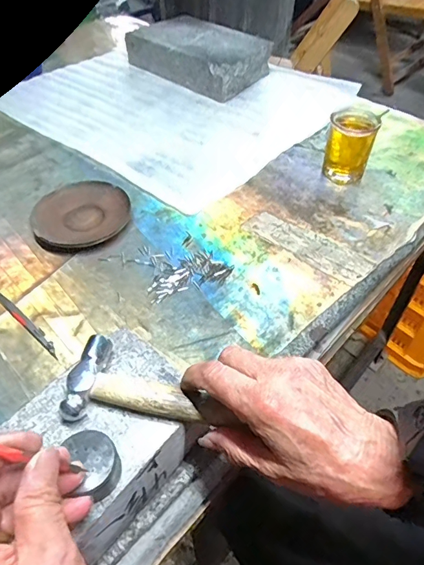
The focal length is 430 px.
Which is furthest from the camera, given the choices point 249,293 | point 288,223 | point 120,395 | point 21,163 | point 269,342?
point 21,163

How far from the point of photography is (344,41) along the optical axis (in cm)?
206.2

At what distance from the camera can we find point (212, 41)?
0.759 m

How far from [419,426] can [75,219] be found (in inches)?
17.13

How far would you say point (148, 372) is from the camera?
0.320m

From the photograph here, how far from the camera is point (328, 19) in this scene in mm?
1224

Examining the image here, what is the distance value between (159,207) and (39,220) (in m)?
0.144

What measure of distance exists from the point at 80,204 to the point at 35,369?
0.228 m

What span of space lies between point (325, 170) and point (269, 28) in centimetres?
135.9

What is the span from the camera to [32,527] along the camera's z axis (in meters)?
0.191

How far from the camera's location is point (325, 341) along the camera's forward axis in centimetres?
40.9

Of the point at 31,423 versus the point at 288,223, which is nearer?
the point at 31,423

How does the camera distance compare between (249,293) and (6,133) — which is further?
(6,133)

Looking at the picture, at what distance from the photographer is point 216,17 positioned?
5.299 feet

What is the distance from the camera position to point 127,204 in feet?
1.739

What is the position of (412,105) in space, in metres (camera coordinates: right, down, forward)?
(0.941, -0.832, 2.018)

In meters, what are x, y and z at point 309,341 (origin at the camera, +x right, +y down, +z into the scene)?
(0.090, 0.054, 0.396)

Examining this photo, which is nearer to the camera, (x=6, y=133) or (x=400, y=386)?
(x=6, y=133)

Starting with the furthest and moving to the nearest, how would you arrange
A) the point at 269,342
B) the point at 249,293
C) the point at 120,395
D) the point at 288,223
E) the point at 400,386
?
1. the point at 400,386
2. the point at 288,223
3. the point at 249,293
4. the point at 269,342
5. the point at 120,395

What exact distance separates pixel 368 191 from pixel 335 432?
1.354ft

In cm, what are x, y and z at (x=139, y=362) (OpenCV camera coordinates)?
(-5.5, 6.1, 32.5)

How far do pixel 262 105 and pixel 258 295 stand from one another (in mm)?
423

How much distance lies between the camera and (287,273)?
0.467 meters
